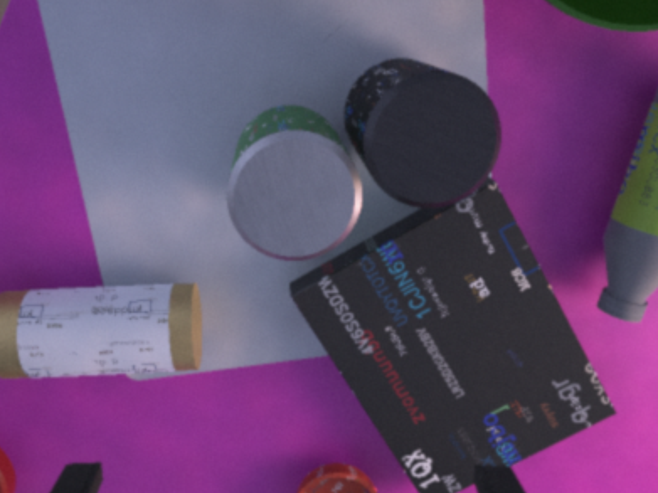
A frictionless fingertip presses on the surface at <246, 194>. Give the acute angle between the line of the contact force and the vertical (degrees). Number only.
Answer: 0
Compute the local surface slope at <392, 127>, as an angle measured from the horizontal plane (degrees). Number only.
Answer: 0
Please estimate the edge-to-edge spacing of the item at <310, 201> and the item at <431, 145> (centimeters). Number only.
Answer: 0.6
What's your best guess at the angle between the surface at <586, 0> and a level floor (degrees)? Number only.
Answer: 57
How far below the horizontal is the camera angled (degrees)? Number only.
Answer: 70
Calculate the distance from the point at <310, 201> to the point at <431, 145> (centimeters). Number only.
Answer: 7.1
